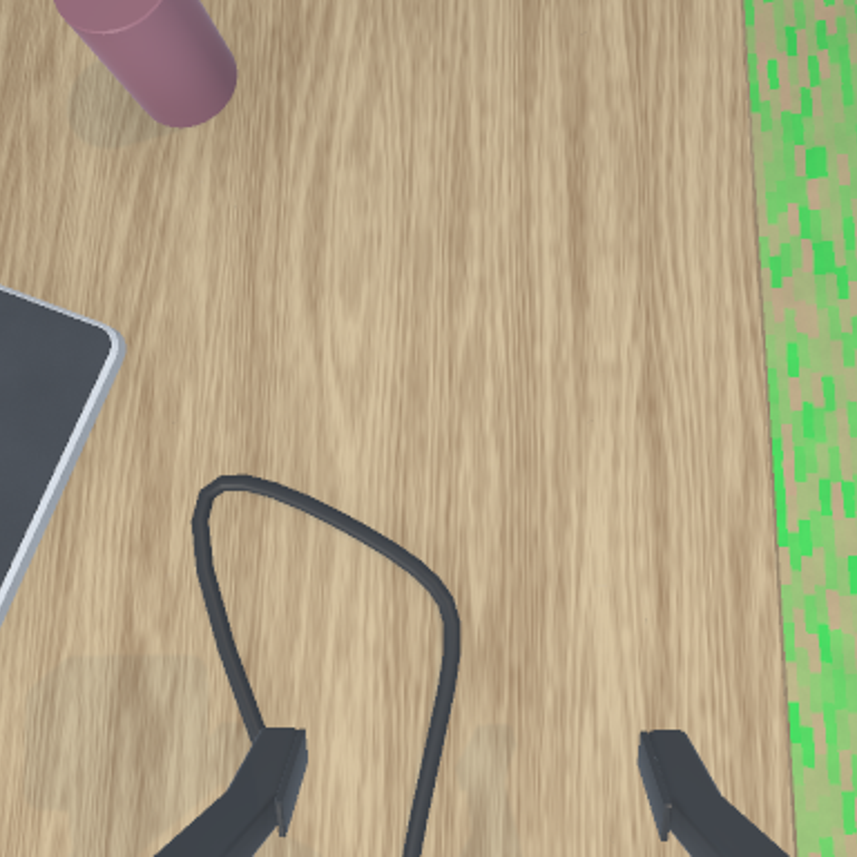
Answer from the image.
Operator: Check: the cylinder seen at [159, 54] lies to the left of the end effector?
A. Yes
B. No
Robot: A. Yes
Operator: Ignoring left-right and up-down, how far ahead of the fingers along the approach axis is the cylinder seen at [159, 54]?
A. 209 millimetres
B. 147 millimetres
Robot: B. 147 millimetres
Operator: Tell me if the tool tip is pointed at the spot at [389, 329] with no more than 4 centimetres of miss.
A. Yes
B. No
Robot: B. No
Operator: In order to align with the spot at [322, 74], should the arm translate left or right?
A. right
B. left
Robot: B. left
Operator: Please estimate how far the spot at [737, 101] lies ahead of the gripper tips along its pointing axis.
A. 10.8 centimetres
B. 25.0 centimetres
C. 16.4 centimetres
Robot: C. 16.4 centimetres
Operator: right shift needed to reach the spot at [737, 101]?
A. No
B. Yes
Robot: B. Yes
